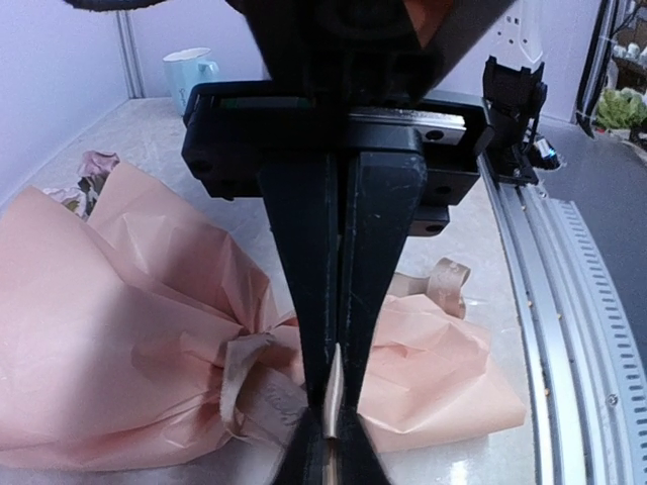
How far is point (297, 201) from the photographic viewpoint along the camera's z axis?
3.65 inches

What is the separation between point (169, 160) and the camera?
1.527 ft

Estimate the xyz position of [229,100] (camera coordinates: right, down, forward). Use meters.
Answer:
(-0.029, -0.044, 0.102)

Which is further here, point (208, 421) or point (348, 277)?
point (208, 421)

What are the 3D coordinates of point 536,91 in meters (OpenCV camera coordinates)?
(0.276, -0.198, 0.381)

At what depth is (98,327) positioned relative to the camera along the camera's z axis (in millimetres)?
131

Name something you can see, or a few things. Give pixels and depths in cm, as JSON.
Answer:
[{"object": "tan ribbon", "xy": [242, 372], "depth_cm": 14.6}, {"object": "metal rail", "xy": [566, 333], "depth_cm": 25.8}]

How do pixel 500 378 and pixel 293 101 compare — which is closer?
pixel 293 101

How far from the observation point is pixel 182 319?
16.6 centimetres

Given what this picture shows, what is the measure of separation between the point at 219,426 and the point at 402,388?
10.7 centimetres

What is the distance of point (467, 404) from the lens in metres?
0.165

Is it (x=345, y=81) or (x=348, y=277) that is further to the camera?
(x=348, y=277)

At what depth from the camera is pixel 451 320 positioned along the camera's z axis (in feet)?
0.679

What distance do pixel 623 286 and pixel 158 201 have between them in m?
0.449

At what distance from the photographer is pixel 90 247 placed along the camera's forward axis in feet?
0.506

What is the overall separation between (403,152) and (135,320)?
133 millimetres

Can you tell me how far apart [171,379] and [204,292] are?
0.084 meters

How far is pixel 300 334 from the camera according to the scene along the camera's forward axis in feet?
0.304
